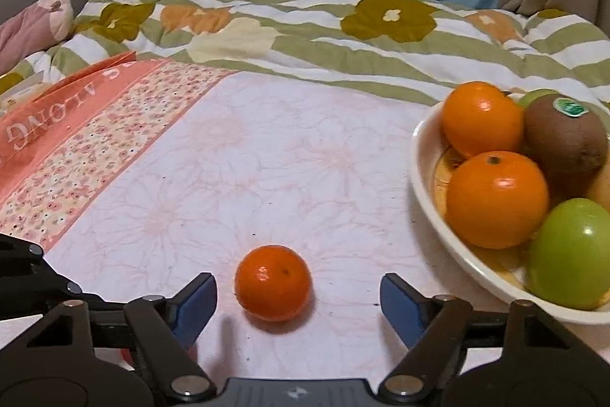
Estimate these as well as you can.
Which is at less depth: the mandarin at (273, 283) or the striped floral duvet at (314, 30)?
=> mandarin
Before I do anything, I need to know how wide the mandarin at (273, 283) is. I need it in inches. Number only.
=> 1.5
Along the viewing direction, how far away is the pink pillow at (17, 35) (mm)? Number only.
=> 767
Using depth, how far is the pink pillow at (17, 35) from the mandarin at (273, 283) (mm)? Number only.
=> 1136
